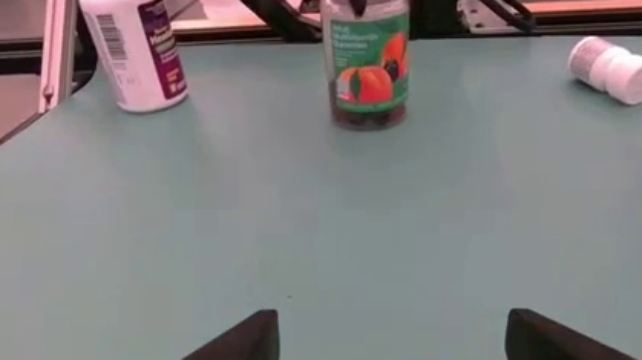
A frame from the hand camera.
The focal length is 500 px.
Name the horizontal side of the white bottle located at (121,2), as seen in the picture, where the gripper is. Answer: right
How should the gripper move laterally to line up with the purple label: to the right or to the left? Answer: left
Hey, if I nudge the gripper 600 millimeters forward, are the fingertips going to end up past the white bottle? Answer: yes
